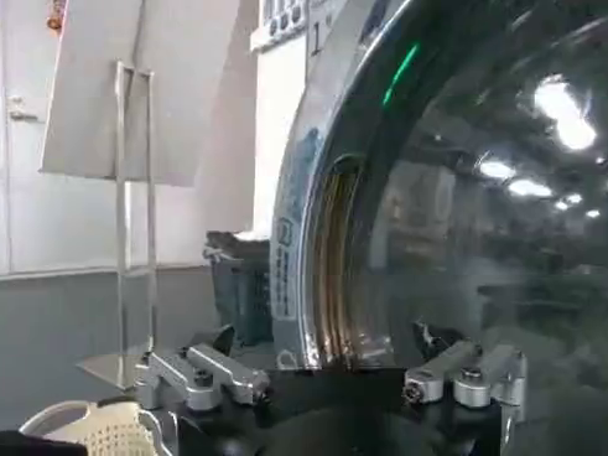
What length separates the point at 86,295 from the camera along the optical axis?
2.378m

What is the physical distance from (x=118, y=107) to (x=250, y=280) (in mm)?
780

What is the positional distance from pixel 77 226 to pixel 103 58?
1.990 metres

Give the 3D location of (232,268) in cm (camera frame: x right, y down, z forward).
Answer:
(-28.7, 16.1, 164.6)

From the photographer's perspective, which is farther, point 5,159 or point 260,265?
point 5,159

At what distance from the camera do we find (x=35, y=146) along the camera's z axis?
106.99 inches

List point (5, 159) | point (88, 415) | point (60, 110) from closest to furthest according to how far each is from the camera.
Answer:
point (88, 415)
point (60, 110)
point (5, 159)

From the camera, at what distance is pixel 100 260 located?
300.1 cm

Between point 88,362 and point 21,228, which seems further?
point 21,228

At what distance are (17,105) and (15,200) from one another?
604 mm

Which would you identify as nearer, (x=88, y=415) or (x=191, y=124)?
(x=88, y=415)

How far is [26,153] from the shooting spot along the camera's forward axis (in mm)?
2690

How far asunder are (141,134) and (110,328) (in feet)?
3.087

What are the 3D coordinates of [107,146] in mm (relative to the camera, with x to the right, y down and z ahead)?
(-639, -262, 1334)

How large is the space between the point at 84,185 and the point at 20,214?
43.9 centimetres

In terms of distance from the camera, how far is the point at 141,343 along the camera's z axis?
1.627 metres

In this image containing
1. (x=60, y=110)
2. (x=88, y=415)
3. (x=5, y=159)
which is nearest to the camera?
(x=88, y=415)

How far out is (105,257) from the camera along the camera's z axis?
3.024 meters

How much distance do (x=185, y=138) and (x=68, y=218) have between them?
1.849 metres

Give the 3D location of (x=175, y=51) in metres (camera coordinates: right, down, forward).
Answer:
(-0.428, -0.585, 1.371)

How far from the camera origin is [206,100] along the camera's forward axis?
1489mm

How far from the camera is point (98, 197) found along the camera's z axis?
2965 millimetres

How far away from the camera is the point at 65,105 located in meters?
1.227
